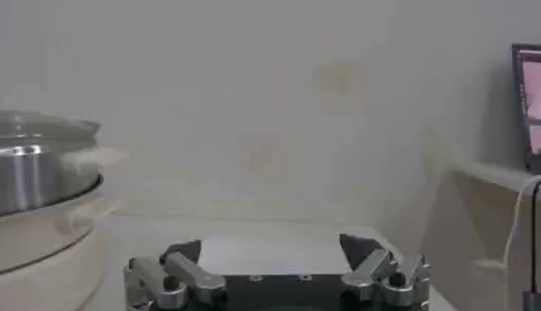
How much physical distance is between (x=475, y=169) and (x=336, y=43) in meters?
0.383

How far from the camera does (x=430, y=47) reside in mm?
716

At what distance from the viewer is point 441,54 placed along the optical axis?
2.362ft

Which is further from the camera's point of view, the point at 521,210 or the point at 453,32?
the point at 453,32

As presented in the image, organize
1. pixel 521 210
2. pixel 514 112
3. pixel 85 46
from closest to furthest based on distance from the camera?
pixel 521 210
pixel 85 46
pixel 514 112

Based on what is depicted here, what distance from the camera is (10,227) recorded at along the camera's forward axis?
12.13 inches

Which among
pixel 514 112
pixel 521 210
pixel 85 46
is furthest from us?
pixel 514 112

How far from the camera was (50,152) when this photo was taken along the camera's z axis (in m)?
0.333

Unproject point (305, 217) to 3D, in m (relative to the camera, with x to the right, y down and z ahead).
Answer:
(0.076, 0.138, 0.753)

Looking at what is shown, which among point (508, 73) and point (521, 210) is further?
point (508, 73)

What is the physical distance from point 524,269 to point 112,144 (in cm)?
92.1

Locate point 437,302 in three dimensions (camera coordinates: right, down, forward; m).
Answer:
(0.242, 0.213, 0.495)

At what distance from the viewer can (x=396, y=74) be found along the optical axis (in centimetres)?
71.9

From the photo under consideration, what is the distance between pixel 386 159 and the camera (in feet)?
2.445

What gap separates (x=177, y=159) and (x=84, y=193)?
340 mm

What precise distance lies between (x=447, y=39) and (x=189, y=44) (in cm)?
53.0

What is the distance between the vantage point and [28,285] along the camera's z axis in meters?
0.332

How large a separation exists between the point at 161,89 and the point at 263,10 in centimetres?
26.0

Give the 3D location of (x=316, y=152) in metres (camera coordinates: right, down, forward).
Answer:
(0.098, -0.006, 0.732)

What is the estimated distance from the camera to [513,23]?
2.374 feet

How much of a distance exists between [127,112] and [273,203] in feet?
1.192

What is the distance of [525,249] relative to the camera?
2.380 feet

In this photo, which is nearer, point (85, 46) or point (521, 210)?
point (521, 210)
